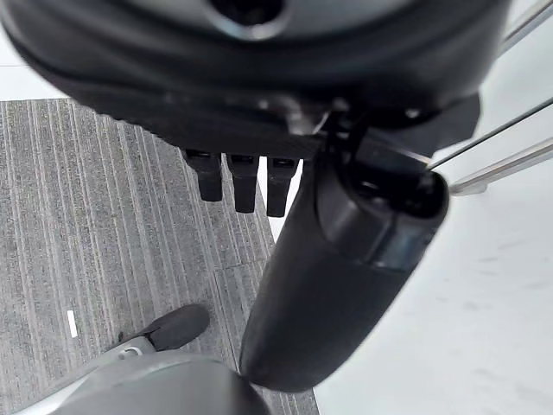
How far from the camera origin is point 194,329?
0.543 meters

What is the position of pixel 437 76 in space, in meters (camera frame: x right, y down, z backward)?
(0.028, -0.026, -0.048)

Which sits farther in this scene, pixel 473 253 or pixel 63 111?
pixel 63 111

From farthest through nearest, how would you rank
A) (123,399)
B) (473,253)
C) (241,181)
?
(473,253) → (241,181) → (123,399)

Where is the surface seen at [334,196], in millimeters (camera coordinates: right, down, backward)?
(10, -4, -53)

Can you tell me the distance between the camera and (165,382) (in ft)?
0.375

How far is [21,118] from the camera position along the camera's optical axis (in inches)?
20.62

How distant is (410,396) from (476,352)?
146 millimetres

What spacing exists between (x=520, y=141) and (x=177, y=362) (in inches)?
9.04

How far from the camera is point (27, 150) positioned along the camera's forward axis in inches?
20.29

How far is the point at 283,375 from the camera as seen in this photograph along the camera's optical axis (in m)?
0.078

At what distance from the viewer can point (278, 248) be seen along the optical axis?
0.226 feet

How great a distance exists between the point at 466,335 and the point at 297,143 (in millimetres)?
255

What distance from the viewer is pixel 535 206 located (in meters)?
0.160

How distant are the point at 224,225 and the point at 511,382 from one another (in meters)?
0.540

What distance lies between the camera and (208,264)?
1.929 ft

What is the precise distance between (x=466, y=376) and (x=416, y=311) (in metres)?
0.066

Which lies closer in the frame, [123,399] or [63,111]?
[123,399]

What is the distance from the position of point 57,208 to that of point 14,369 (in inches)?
11.35

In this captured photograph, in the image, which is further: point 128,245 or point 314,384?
point 128,245

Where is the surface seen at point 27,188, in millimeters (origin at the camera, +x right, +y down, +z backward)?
(-496, -53, -501)

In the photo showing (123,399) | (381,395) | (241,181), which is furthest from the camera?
(381,395)

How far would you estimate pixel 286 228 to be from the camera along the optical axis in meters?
0.066
